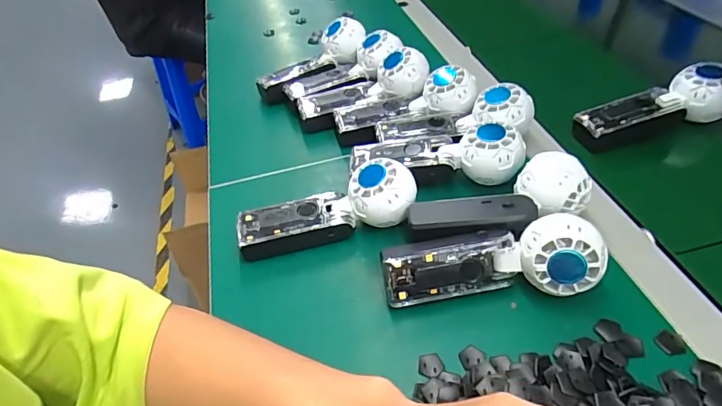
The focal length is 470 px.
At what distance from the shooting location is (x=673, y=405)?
1.010ft

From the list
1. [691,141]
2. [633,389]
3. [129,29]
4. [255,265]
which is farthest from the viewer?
[129,29]

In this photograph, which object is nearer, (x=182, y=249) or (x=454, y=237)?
(x=454, y=237)

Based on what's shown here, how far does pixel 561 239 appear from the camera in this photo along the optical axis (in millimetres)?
352

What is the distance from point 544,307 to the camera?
38.0 cm

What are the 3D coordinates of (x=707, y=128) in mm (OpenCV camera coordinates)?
(384, -83, 523)

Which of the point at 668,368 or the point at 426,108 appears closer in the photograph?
the point at 668,368

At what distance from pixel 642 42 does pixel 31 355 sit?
1531 mm

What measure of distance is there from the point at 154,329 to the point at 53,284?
71 millimetres

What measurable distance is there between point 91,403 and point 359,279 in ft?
0.71

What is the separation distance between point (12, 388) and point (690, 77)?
0.65 meters

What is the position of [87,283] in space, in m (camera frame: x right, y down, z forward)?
(-0.196, 0.058, 0.333)

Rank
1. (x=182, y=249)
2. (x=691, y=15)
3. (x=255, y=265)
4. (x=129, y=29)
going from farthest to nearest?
(x=129, y=29)
(x=691, y=15)
(x=182, y=249)
(x=255, y=265)

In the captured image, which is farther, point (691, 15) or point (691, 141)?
point (691, 15)

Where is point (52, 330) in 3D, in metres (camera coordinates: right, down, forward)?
(-0.186, 0.077, 0.281)

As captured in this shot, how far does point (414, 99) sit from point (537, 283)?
10.69 inches

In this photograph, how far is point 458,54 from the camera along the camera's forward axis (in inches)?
27.53

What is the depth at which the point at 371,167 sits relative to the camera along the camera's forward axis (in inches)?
17.06

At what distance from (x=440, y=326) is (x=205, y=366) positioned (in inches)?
7.16

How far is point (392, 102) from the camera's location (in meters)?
0.56

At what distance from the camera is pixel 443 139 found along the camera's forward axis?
1.555ft

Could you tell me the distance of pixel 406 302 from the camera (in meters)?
0.38

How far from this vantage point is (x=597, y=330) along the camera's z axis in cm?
36.3
